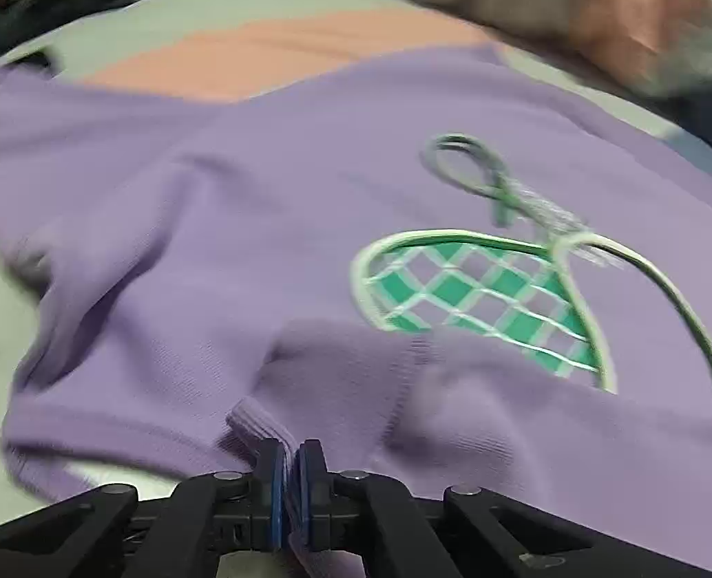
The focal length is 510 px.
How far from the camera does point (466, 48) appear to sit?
1.411 feet

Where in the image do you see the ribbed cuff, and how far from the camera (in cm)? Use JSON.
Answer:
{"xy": [334, 370], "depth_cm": 15.7}

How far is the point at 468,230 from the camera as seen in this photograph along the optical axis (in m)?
0.276

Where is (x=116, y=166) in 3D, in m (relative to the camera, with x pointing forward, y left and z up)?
(0.283, 0.144, 0.078)

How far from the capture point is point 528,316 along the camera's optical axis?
23.5 centimetres

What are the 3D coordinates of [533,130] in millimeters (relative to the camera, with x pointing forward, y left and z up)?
(376, -142, 127)

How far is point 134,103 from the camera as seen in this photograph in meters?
0.332

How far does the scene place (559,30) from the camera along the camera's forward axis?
522mm

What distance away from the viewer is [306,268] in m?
0.238

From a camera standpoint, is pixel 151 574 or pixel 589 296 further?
pixel 589 296

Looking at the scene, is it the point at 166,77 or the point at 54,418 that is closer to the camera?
the point at 54,418

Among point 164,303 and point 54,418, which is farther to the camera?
point 164,303

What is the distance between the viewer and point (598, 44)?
0.493 metres

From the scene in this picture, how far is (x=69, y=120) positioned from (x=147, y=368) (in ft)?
0.761

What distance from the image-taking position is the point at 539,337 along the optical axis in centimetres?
22.7

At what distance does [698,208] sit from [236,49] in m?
0.430

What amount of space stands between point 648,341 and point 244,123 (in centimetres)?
27.4

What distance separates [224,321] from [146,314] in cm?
3.3
